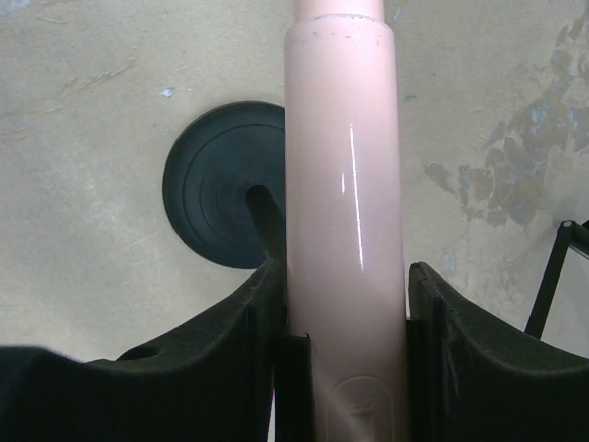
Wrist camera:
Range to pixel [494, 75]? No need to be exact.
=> 30cm
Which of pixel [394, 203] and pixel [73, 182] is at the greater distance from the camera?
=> Pixel [73, 182]
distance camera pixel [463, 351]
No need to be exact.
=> 7cm
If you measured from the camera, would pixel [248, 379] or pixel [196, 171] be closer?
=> Pixel [248, 379]
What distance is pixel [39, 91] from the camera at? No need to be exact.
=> 26cm
